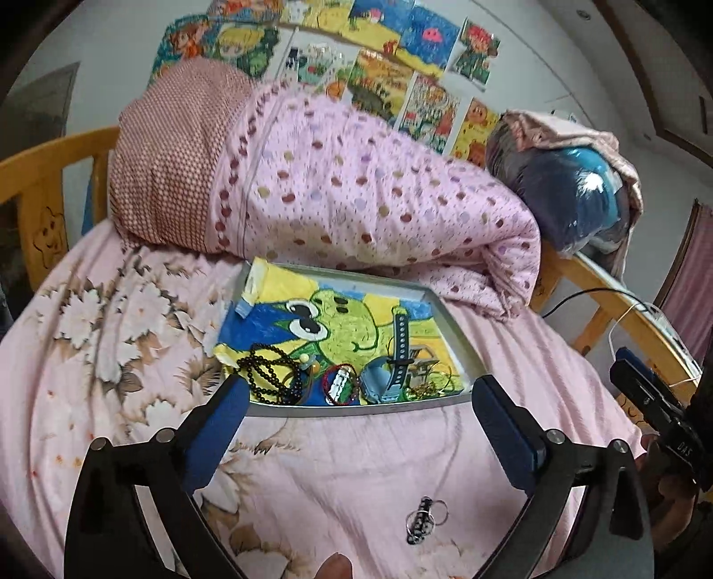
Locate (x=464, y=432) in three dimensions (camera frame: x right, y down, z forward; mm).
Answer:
(135, 167, 299)

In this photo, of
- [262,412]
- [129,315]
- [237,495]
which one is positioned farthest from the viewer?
[129,315]

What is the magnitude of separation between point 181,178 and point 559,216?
0.76m

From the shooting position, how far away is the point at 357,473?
22.5 centimetres

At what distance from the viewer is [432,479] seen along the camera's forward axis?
0.24 m

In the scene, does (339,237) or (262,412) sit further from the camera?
(339,237)

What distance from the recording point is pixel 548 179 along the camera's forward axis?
1.648 ft

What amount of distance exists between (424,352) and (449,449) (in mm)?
136

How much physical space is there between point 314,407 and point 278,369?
78 millimetres

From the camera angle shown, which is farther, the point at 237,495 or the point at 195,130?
the point at 195,130

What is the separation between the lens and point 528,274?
526 millimetres

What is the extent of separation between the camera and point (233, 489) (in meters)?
0.17

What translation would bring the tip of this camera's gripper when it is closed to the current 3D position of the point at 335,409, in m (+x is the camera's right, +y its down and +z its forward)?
(-0.022, 0.075, 0.128)

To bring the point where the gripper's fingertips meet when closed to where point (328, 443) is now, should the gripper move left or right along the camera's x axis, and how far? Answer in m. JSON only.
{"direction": "left", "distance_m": 0.029}

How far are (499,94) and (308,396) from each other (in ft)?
5.11

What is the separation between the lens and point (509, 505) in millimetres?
213

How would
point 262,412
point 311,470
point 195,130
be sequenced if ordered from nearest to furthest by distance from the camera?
1. point 311,470
2. point 262,412
3. point 195,130

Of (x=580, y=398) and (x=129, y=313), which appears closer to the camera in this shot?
(x=129, y=313)

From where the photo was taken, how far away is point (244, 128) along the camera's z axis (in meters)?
0.35

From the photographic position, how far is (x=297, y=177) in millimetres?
384

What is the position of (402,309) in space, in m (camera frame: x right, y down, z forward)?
(0.079, 0.016, 0.485)

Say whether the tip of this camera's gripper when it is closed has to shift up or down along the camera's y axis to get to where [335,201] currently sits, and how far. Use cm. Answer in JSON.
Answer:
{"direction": "up", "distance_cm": 18.1}

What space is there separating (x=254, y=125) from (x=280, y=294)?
0.29m

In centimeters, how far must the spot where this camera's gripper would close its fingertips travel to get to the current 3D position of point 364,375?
19.6

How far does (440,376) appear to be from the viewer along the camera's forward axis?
0.38 m

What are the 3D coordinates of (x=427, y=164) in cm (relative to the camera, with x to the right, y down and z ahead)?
(13.8, -27.2, 48.7)

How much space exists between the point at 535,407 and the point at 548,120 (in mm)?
713
